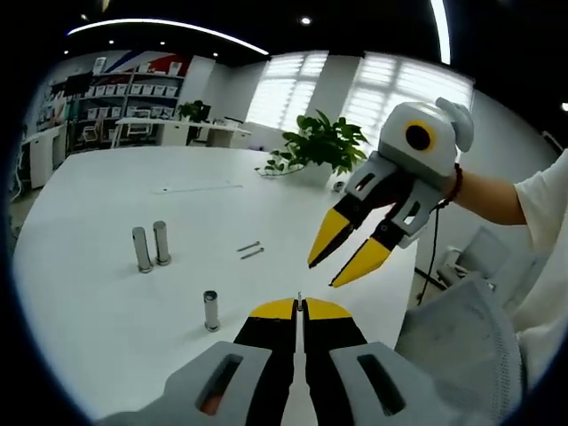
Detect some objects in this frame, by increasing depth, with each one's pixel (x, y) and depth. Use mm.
- silver metal cylinder: [212, 324]; 167 mm
- silver metal cylinder: [145, 264]; 190 mm
- silver metal cylinder: [163, 258]; 218 mm
- green potted plant: [320, 147]; 791 mm
- white window blind: [382, 82]; 1977 mm
- white desk: [172, 133]; 2091 mm
- white window blind: [286, 88]; 3102 mm

